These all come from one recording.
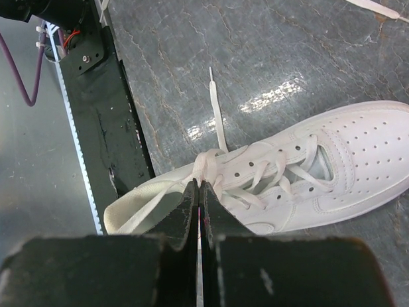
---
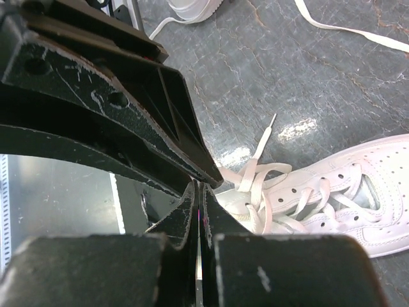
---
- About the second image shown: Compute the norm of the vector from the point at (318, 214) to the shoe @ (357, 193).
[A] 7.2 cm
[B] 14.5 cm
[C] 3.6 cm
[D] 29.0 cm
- [C] 3.6 cm
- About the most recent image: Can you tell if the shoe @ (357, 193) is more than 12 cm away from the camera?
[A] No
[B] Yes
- [B] Yes
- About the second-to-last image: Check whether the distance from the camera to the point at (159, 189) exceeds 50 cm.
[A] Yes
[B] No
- [B] No
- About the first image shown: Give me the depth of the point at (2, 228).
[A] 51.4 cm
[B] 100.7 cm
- [A] 51.4 cm
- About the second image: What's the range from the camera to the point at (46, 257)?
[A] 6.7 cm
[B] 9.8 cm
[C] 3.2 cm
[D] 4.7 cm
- [C] 3.2 cm
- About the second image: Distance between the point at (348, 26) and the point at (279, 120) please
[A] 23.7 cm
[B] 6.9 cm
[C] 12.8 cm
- [C] 12.8 cm
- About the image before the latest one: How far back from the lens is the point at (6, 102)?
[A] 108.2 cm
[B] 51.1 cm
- [B] 51.1 cm
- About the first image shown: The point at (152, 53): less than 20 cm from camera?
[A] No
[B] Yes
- [A] No
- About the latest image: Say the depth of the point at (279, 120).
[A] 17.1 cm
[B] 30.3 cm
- [B] 30.3 cm
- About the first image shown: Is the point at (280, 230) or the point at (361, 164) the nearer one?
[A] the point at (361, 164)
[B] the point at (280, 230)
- [A] the point at (361, 164)
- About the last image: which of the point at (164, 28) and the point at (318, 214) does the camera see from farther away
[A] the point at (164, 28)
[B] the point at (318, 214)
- [A] the point at (164, 28)
